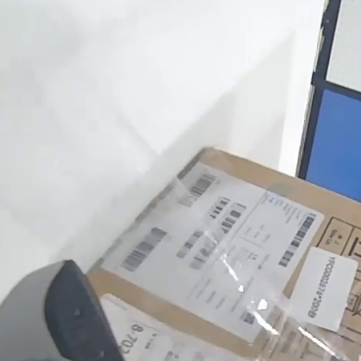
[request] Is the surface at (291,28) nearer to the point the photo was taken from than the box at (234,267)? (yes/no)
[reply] No
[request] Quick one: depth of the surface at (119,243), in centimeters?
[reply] 23.2
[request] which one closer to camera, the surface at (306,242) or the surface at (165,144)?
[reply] surface at (306,242)
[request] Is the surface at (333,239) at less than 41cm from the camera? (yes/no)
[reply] Yes
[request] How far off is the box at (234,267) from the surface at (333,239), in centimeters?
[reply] 6.4
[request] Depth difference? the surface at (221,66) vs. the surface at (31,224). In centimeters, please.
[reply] 9.7
